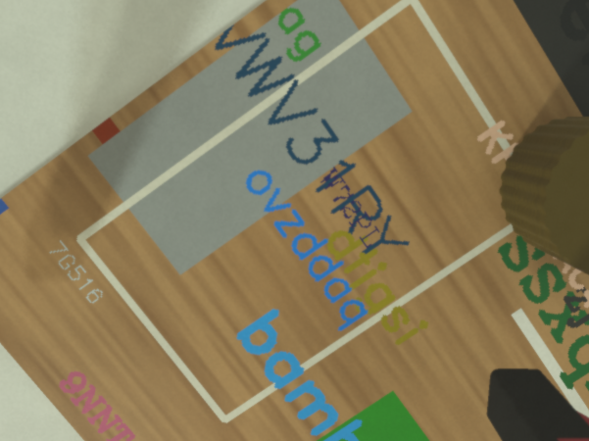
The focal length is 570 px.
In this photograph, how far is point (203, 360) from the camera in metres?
0.130

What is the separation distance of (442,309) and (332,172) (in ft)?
0.131

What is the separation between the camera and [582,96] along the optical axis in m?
0.122

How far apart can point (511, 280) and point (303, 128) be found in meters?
0.058

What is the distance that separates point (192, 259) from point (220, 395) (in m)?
0.033

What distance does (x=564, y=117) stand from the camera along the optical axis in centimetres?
12.2

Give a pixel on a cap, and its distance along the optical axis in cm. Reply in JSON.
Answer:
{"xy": [560, 191], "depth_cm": 10.4}

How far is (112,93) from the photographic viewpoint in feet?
0.395

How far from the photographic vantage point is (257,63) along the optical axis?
11.9 cm

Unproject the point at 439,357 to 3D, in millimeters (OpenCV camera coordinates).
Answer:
(33, 31, 132)

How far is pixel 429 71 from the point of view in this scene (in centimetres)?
12.0

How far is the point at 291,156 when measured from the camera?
0.401ft

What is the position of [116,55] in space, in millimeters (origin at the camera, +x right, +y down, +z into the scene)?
(-37, -34, 119)

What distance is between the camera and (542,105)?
0.122m

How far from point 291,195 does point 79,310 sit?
54 mm
